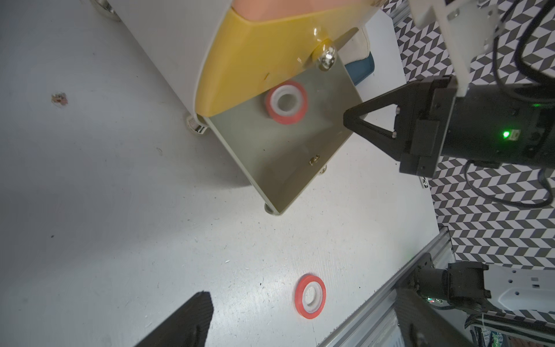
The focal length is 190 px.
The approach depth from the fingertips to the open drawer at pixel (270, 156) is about 18.8 centimetres.
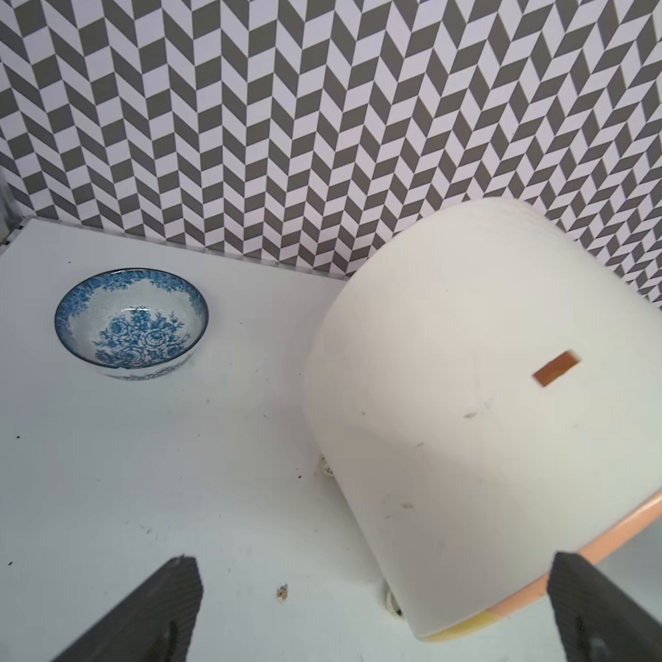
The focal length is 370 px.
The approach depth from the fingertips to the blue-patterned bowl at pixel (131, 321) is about 29.4 centimetres.
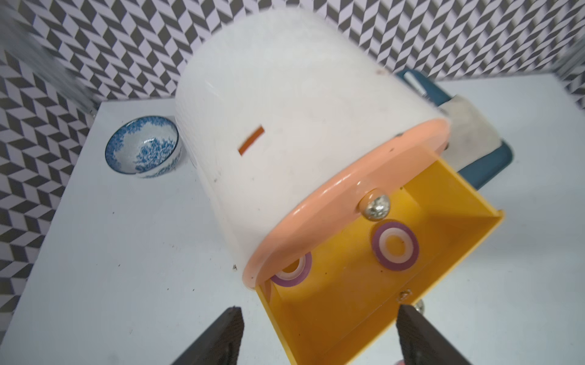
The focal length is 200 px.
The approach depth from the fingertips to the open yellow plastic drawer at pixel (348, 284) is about 10.8 centimetres.
